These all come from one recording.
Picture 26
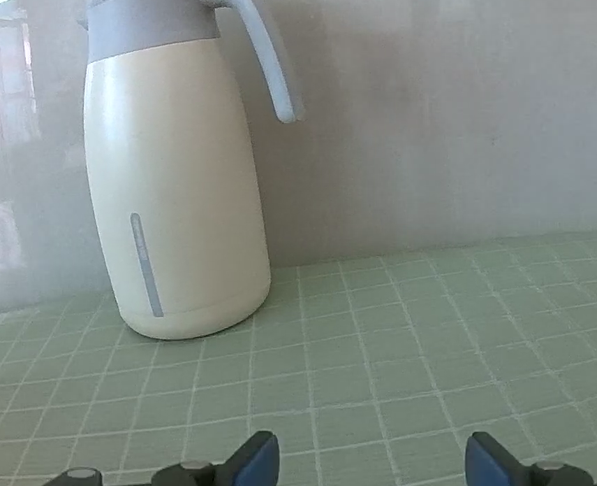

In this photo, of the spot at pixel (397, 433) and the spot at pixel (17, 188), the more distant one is the spot at pixel (17, 188).
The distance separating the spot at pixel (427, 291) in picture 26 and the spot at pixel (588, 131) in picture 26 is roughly 24.2 cm.
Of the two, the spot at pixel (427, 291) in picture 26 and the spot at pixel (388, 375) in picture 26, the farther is the spot at pixel (427, 291) in picture 26.
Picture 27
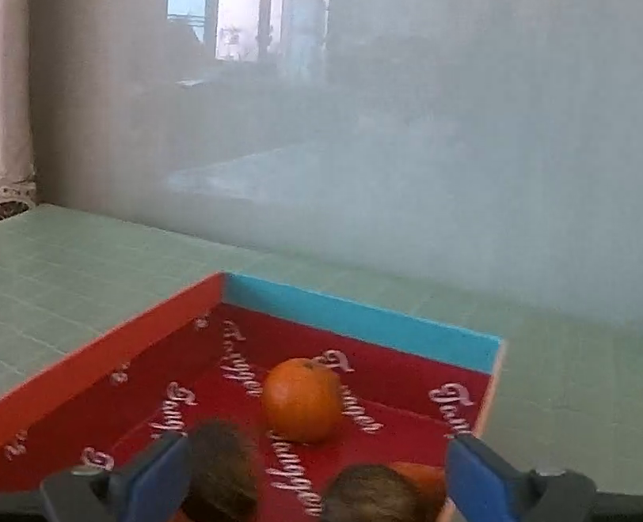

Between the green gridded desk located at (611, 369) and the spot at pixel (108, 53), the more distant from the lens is the spot at pixel (108, 53).
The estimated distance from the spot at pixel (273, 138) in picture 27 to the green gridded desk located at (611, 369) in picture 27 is 35.9 cm.
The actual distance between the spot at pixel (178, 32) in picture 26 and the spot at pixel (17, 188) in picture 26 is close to 25.9 cm.
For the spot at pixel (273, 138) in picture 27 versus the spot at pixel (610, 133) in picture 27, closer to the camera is the spot at pixel (610, 133) in picture 27.
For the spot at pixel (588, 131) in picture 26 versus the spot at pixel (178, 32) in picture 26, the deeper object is the spot at pixel (588, 131) in picture 26.
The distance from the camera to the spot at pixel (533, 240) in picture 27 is 46.8 cm.
